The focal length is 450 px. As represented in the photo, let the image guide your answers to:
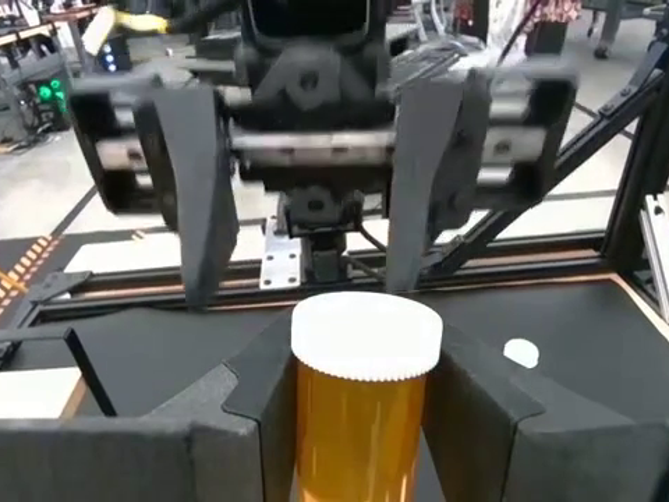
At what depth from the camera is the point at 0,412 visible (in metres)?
0.253

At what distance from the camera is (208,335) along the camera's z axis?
50.6cm

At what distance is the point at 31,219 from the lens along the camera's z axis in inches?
99.75

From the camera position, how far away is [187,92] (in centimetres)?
14.0

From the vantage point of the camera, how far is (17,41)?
13.208 feet

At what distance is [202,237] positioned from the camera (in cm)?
12.5

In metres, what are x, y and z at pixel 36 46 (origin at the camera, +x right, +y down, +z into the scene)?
(-2.949, -2.024, 4.305)

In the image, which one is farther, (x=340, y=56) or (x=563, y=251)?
(x=563, y=251)

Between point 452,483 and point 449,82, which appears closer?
point 452,483

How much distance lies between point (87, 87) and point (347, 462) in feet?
0.467

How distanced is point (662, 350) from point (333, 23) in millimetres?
476

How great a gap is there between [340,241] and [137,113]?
1.332 ft

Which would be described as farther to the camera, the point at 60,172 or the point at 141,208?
the point at 60,172

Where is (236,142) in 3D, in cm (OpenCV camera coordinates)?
(-3.6, -4.0, 16.4)

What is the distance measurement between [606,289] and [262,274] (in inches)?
16.17

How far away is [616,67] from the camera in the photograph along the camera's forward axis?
4261 millimetres

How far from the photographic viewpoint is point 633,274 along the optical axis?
1.824ft
